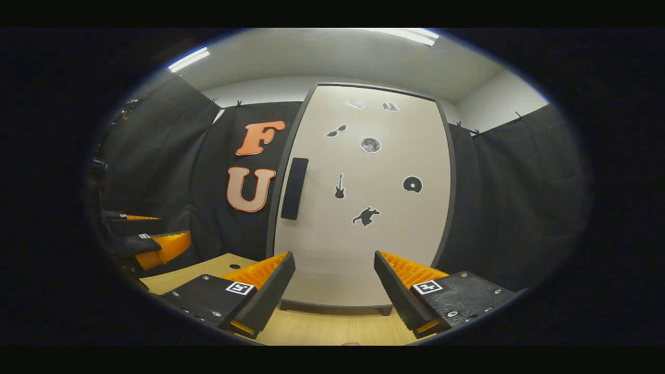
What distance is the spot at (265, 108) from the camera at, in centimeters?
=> About 93.6 cm
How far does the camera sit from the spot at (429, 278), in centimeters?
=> About 8.0 cm
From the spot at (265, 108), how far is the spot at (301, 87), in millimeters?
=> About 743 mm
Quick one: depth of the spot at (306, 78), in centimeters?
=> About 140.3 cm
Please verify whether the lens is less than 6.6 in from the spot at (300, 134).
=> No
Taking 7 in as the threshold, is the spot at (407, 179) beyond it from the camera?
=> Yes
